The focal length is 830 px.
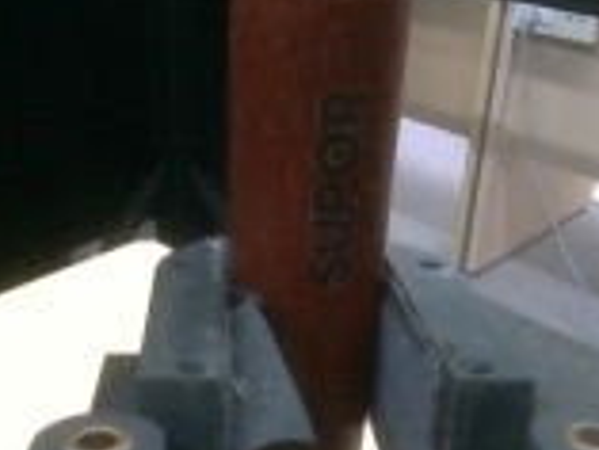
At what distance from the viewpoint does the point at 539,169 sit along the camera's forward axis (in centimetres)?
202.4

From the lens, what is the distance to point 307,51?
83mm

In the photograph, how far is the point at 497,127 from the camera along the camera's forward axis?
1.852 m

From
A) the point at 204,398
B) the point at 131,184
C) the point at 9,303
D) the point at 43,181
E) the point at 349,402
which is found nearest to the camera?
the point at 204,398

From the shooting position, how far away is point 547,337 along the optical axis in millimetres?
1795

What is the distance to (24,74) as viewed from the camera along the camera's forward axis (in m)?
1.281

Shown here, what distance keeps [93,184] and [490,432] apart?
4.824 ft

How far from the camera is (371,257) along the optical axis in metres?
0.093

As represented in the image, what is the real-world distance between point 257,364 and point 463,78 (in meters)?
1.845

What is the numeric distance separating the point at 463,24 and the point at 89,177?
0.871m

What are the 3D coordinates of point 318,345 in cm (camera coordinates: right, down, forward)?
(0.2, 1.4, 9.4)

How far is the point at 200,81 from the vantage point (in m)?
1.543

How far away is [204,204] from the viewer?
1624 mm

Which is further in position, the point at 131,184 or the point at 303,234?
the point at 131,184

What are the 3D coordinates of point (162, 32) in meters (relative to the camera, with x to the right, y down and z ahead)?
(-0.247, -0.341, 1.467)

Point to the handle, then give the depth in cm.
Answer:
[326, 177], 8.8 cm

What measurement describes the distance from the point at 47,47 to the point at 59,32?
3.2cm

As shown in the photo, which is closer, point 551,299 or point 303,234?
point 303,234
